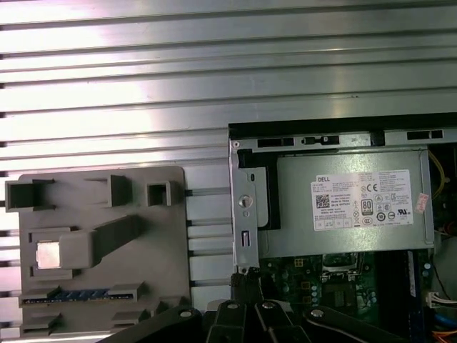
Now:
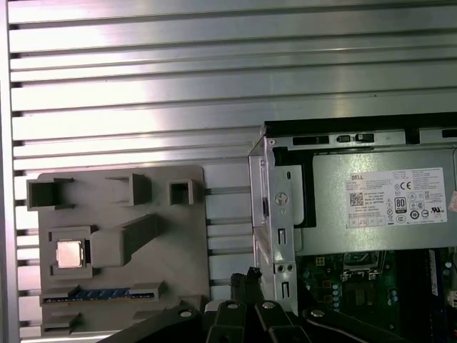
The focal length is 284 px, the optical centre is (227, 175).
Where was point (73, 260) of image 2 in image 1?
[52, 261]
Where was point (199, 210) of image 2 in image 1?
[179, 211]
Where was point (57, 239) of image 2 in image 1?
[37, 240]
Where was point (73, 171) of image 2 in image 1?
[54, 172]
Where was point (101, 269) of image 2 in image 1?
[81, 270]
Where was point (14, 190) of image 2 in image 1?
out of view
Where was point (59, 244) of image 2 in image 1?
[39, 245]
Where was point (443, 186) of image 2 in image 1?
[410, 188]
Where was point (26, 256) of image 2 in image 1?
[8, 257]
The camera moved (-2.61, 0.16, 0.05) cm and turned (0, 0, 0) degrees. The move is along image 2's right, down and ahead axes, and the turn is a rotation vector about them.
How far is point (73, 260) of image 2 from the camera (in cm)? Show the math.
Same point in image 1: (52, 261)
Lens distortion: small
Corrected for the turn = (52, 261) rotated by (0, 0, 0) degrees = (52, 261)
Disparity in x = 52 - 73 = -21 px
Pixels from centre = 52 - 227 = -175 px
Depth = (focal length * move right - pixels from centre * move ahead) / disparity = (284 * (-2.61) - (-175) * 0.05) / (-21) = (-741.24 - (-8.75)) / (-21) = -732.49 / (-21) = 34.9 cm
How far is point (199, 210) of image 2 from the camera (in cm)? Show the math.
Same point in image 1: (179, 211)
Lens distortion: small
Corrected for the turn = (179, 211) rotated by (0, 0, 0) degrees = (179, 211)
Disparity in x = 179 - 199 = -20 px
Pixels from centre = 179 - 227 = -48 px
Depth = (focal length * move right - pixels from centre * move ahead) / disparity = (284 * (-2.61) - (-48) * 0.05) / (-20) = (-741.24 - (-2.4)) / (-20) = -738.84 / (-20) = 36.9 cm
